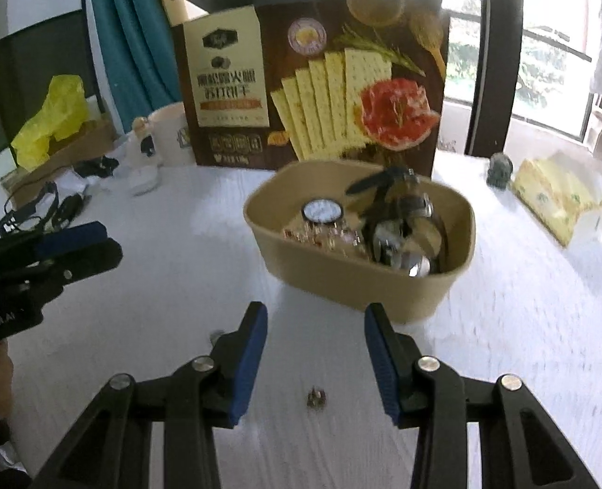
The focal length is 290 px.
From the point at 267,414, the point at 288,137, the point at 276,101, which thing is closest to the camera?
the point at 267,414

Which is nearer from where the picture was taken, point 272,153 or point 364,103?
point 364,103

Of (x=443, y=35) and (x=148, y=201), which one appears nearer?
(x=443, y=35)

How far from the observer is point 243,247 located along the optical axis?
258 millimetres

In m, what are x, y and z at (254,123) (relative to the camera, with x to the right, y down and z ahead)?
(-0.058, -0.146, 0.323)

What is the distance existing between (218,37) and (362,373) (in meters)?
0.357

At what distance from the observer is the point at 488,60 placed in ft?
1.117

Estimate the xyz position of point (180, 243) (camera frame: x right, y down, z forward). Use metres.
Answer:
(-0.121, -0.001, 0.269)

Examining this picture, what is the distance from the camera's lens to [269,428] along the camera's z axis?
141 mm

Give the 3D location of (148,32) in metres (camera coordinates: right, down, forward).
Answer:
(-0.310, -0.415, 0.393)

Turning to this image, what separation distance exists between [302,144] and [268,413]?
281 millimetres

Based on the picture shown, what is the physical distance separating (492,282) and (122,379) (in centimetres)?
25.3

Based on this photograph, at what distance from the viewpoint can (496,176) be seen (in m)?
0.302

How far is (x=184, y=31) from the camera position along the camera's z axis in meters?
0.261

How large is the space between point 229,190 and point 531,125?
1971 mm

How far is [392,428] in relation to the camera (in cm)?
13.3

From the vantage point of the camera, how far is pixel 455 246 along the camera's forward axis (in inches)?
7.78

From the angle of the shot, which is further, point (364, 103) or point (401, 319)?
point (364, 103)

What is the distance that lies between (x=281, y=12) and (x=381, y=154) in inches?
7.55

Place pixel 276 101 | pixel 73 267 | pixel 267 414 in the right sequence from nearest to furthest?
1. pixel 73 267
2. pixel 267 414
3. pixel 276 101

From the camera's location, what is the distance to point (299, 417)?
0.477ft

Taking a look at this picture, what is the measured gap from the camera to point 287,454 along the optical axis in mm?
129

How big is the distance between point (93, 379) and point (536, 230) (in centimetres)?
44.3
